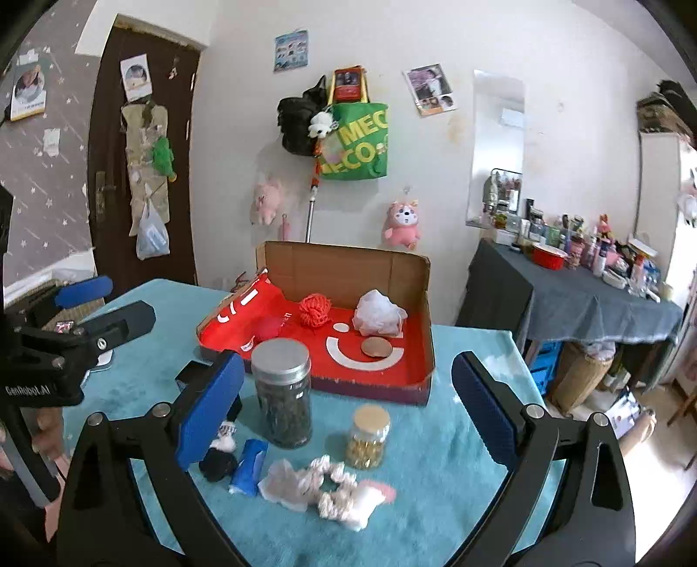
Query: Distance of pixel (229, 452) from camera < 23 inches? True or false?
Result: true
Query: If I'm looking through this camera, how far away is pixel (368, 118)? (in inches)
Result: 41.5 inches
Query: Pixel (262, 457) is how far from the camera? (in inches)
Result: 9.5 inches
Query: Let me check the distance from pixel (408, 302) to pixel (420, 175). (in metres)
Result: 0.945 metres
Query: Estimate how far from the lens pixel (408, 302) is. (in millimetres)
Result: 555 millimetres
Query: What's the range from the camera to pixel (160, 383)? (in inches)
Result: 12.7 inches
